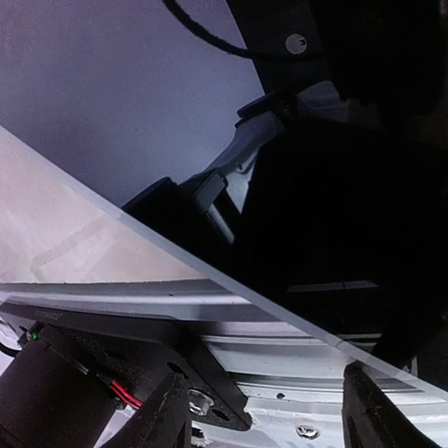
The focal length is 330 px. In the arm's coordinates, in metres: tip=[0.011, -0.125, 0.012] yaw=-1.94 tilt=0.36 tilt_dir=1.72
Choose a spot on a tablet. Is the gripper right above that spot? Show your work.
Tablet: pixel (104, 112)
Where the gripper would land: (275, 362)
Gap right in the picture ≈ -0.040 m
Gap up in the picture ≈ 0.079 m
Picture right, in the arm's axes = (cos(yaw), sin(yaw)) = (cos(-1.94), sin(-1.94)) = (-0.361, -0.933)
Picture up, in the arm's axes = (-sin(yaw), cos(yaw)) = (0.933, -0.361)
Move = gap right × picture right + gap up × picture up = -0.040 × (-0.361, -0.933) + 0.079 × (0.933, -0.361) = (0.088, 0.009) m
New position = tip + move = (0.011, -0.125) + (0.088, 0.009) = (0.099, -0.116) m
Length of the move = √(0.088² + 0.009²) = 0.088 m
Lined up (within 0.02 m)? 0.088 ≥ 0.02, so no
